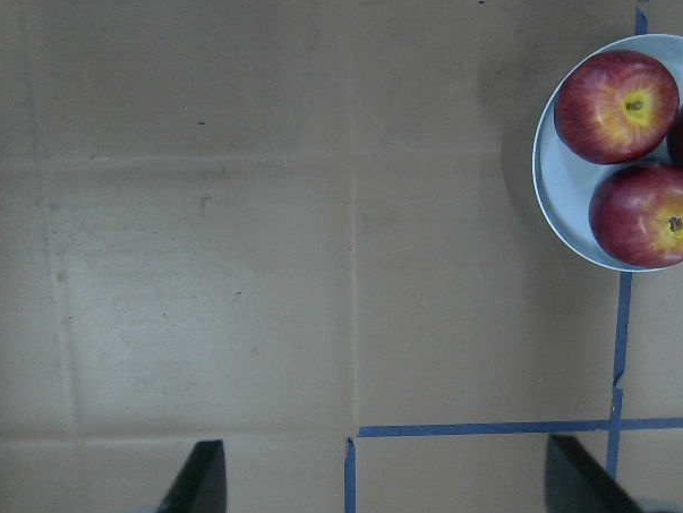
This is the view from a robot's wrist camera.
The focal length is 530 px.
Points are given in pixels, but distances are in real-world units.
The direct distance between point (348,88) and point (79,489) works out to 17 inches.
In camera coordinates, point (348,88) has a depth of 16 inches.
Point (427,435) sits 18 inches from the camera.
